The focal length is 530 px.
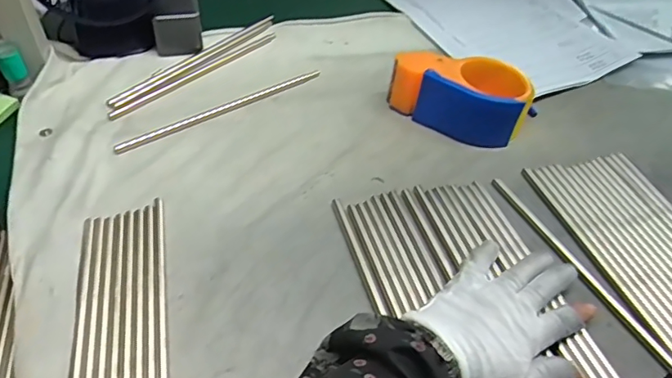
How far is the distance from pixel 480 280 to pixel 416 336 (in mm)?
105

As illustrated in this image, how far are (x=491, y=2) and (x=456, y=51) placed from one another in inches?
8.11

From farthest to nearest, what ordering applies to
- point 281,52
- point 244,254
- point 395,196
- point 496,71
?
point 281,52 → point 496,71 → point 395,196 → point 244,254

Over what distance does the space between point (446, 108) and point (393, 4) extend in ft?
0.878

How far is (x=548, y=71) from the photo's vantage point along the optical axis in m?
0.734

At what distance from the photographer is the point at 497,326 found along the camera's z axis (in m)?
0.359

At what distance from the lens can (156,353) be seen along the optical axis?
0.370 meters

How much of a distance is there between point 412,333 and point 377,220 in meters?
0.156

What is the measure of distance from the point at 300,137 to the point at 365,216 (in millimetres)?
121

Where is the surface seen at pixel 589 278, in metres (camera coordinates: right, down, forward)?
(0.210, 0.074, 0.439)

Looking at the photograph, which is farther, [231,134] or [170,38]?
[170,38]

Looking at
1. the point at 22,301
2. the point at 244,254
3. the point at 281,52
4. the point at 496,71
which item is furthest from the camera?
the point at 281,52

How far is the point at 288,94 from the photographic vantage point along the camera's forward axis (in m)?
0.585

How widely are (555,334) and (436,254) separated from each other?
4.32 inches

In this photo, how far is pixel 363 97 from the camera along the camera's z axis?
1.972ft

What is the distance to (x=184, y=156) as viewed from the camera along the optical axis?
50.6cm

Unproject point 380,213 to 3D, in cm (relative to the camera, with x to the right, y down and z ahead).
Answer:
(4.0, 2.2, 47.2)

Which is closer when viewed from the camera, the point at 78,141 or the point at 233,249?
the point at 233,249

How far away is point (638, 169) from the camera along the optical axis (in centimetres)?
51.7

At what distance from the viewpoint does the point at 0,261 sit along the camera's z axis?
0.394 metres

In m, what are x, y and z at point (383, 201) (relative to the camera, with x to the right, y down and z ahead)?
(0.043, 0.012, 0.481)

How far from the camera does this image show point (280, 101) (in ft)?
1.883

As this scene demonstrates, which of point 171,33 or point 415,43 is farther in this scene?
point 415,43
